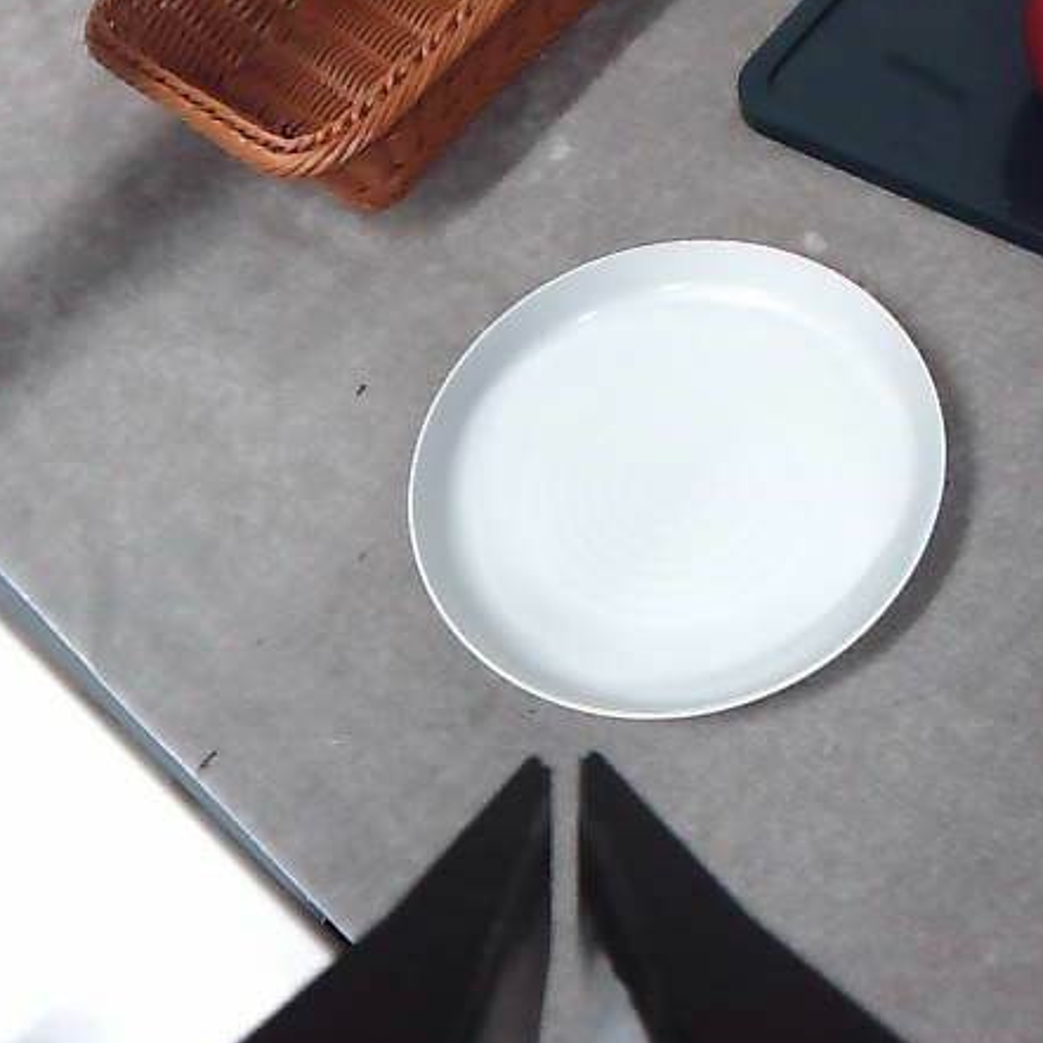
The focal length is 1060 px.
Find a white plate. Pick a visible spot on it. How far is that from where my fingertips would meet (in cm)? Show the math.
Where the fingertips would meet: pixel (567, 790), depth ≈ 12.3 cm
White plate: pixel (678, 473), depth ≈ 38.0 cm
Forward = object depth - fingertip depth = 38.0 - 12.3 = 25.7 cm
Right of the fingertips ≈ 4.2 cm
Down from the fingertips ≈ -5.2 cm
Distance = √(forward² + right² + down²) = √(25.7² + 4.2² + (-5.2)²) = 26.6 cm
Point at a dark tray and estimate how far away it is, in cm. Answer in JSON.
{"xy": [895, 76], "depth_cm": 42.9}
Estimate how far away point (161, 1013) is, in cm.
35.0
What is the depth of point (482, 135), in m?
0.482
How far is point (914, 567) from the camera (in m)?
0.330
